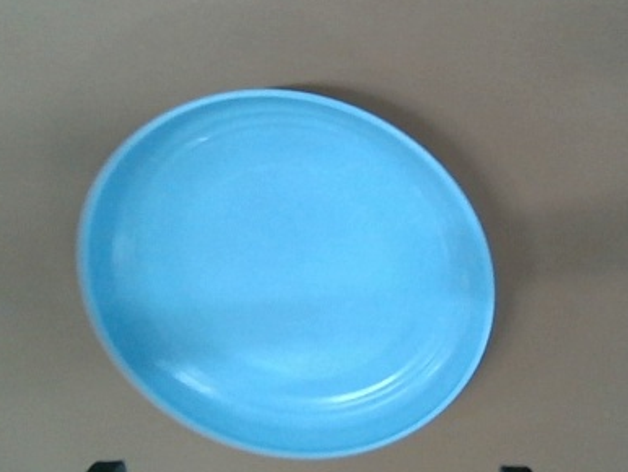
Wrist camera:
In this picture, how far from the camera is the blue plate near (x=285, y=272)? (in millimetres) Maybe 318 mm.
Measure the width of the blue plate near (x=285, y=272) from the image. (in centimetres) Around 19.9 cm across.
